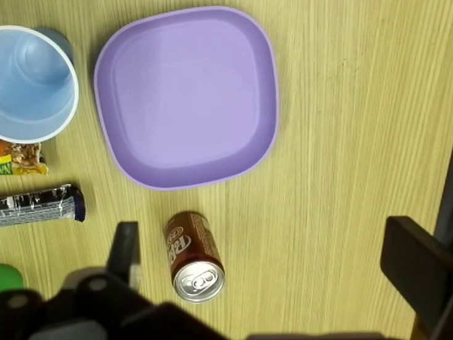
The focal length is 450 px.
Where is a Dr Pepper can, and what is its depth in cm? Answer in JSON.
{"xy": [191, 247], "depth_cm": 49.1}
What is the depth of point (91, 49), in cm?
45.6
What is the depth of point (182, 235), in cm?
51.1
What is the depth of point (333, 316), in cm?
65.8
